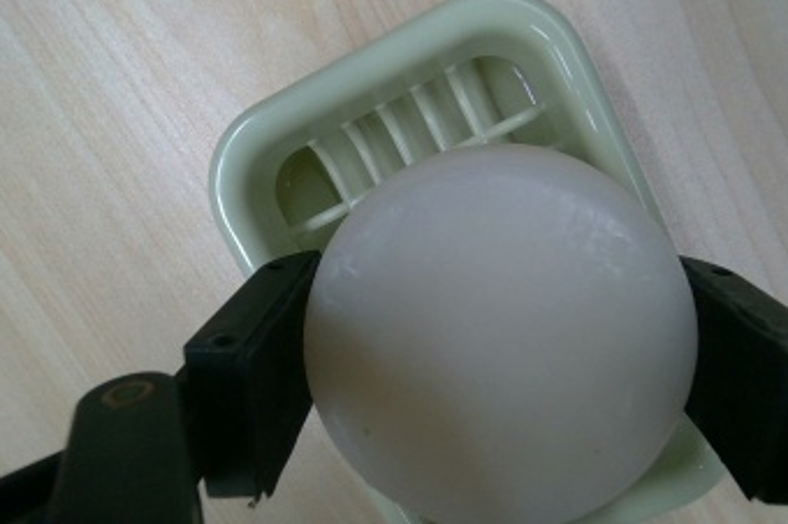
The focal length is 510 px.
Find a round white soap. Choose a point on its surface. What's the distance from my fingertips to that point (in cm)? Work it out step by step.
Where the fingertips would meet: pixel (479, 274), depth ≈ 11.2 cm
Round white soap: pixel (499, 332), depth ≈ 7.6 cm
Ahead = object depth − fingertip depth = 7.6 − 11.2 = -3.6 cm
Right of the fingertips ≈ 0.0 cm
Down from the fingertips ≈ 0.7 cm
Straight-line distance = √(ahead² + right² + down²) = √((-3.6)² + 0.0² + 0.7²) = 3.7 cm
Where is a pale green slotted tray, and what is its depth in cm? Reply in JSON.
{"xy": [478, 77], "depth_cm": 11.7}
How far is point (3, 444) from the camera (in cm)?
15.6
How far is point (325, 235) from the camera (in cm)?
12.7
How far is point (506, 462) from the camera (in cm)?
7.9
